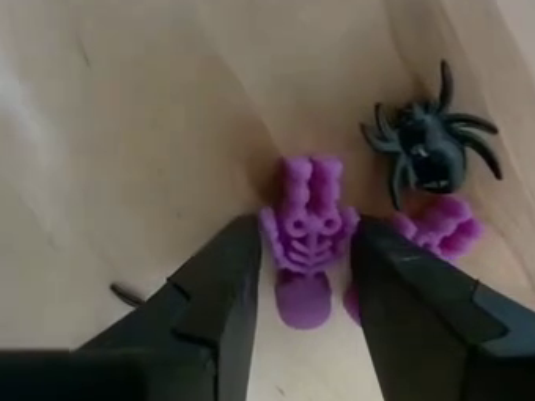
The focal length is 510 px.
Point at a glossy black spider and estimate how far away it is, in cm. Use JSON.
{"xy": [428, 148], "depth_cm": 10.7}
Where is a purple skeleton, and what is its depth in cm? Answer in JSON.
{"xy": [307, 239], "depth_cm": 10.2}
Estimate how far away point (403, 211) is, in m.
0.109
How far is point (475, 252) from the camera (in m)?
0.120
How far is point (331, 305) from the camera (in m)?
0.108
